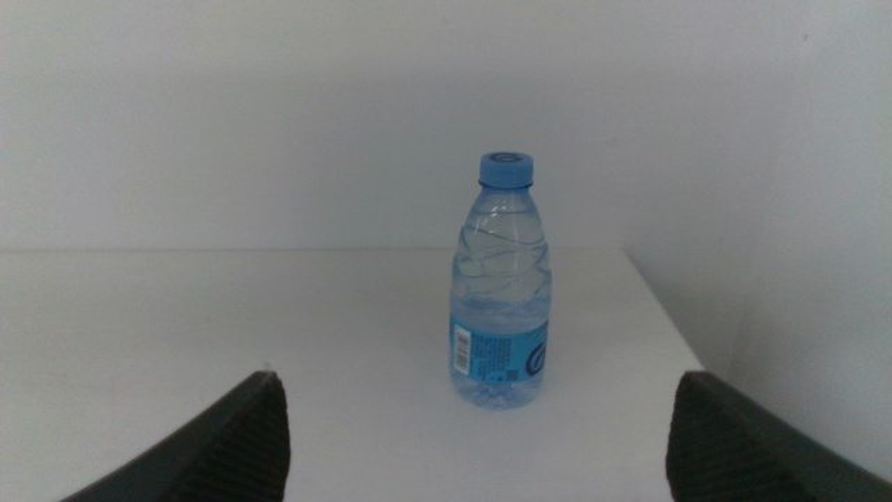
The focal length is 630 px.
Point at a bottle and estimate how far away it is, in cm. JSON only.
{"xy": [499, 297], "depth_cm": 39.4}
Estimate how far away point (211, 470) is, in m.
0.085
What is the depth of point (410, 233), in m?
0.652
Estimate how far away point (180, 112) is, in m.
0.587
